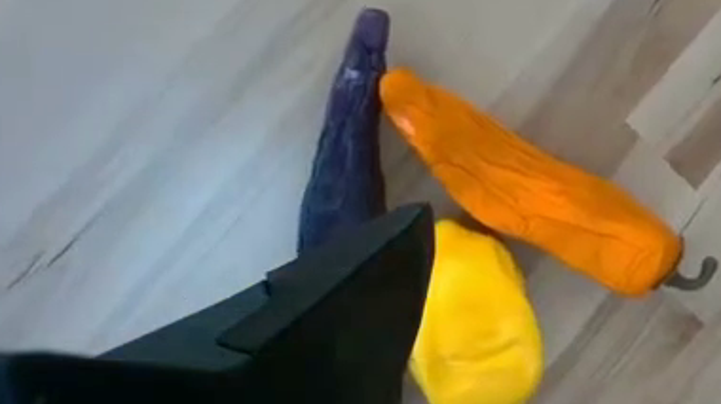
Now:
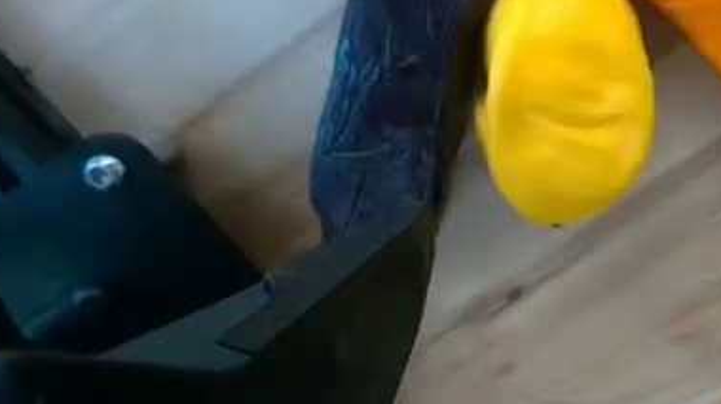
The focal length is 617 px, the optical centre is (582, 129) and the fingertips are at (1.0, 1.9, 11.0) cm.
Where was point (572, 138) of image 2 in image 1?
[484, 367]
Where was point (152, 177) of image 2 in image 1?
out of view
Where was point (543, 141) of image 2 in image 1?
[464, 376]
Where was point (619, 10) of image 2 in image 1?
[494, 259]
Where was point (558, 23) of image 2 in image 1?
[451, 289]
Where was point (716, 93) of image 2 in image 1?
[582, 283]
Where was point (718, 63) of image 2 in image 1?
[575, 266]
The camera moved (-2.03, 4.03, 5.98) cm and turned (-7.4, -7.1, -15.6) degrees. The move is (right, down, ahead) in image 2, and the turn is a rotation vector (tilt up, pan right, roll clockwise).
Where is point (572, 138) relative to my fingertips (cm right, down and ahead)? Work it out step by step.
Same point in image 1: (484, 367)
Lens distortion: small
Without the rotation = (484, 367) rotated by (7.4, 7.1, 15.6) degrees = (516, 254)
Shift in y = 254 - 138 = 116 px
Pixels from centre = 254 - 129 = 125 px
Depth = (focal length · move down - pixels from centre · move ahead) / shift = (617 · 4.03 - 125 · 5.98) / 116 = (2486.51 - 747.5) / 116 = 1739.01 / 116 = 15.0 cm
Right of the camera = (x - centre x) · depth / focal length = (572 - 582) · 15.0 / 617 = -0.2 cm
Down from the camera = (y - centre y) · depth / focal length = (138 - 129) · 15.0 / 617 = 0.2 cm
From the fingertips = (right, down, depth) - fingertips = (-0.2, 0.2, 15.0) - (1.0, 1.9, 11.0) = (-1.2, -1.7, 4.0) cm
If I closed now, would that point be between the fingertips? no
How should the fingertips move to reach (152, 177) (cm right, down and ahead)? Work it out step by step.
Same point in image 1: out of view, so can't triangulate
Estimated depth ≈ 16.1 cm
Right of the camera ≈ -11.4 cm
Down from the camera ≈ 1.3 cm
From the fingertips = (right, down, depth) - fingertips = (-11.4, 1.3, 16.1) - (1.0, 1.9, 11.0) = (-12.4, -0.6, 5.1) cm
If I closed now, would that point be between the fingertips? no
